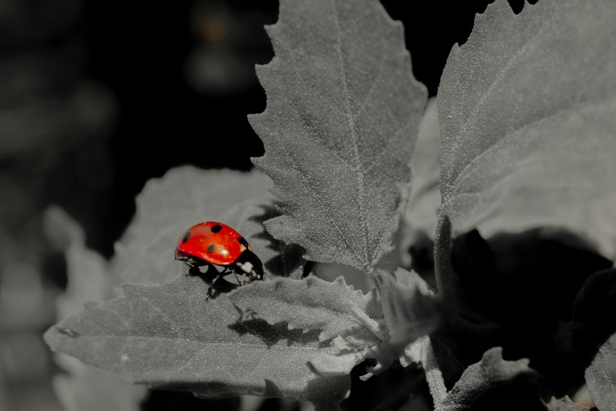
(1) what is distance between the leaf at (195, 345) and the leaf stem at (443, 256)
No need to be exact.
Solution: 20 millimetres
